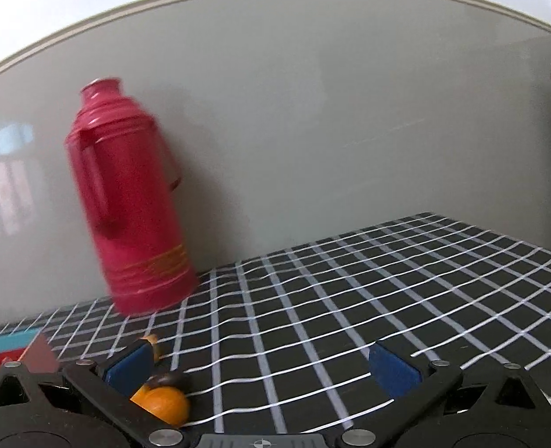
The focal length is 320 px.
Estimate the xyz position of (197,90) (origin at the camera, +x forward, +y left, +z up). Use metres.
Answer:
(0.548, 0.136, 0.243)

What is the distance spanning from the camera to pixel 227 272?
54.7 centimetres

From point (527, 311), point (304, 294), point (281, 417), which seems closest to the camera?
point (281, 417)

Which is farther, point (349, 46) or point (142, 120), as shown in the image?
point (349, 46)

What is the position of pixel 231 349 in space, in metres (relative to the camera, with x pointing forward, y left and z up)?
(0.318, 0.045, -0.128)

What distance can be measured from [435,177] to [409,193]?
7.9cm

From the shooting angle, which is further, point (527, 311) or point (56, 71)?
point (56, 71)

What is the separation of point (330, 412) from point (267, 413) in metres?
0.049

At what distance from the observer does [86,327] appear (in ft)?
1.419

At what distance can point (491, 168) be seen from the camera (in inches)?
27.15

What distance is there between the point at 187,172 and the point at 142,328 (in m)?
0.285

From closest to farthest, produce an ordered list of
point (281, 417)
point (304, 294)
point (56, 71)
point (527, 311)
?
point (281, 417)
point (527, 311)
point (304, 294)
point (56, 71)

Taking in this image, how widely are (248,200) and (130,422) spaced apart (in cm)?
54.7

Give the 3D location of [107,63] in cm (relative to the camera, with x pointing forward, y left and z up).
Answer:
(50.6, 30.7, 31.2)

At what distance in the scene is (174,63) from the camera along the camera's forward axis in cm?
53.2

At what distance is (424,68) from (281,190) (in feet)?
1.408

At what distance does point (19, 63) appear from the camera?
46.2cm

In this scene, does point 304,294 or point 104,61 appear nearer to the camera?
point 304,294

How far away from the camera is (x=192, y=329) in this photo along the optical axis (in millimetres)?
374

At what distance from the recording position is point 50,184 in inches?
20.36

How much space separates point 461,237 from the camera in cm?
48.2

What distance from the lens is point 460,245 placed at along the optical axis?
0.453 meters

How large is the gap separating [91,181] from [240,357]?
29.2 cm
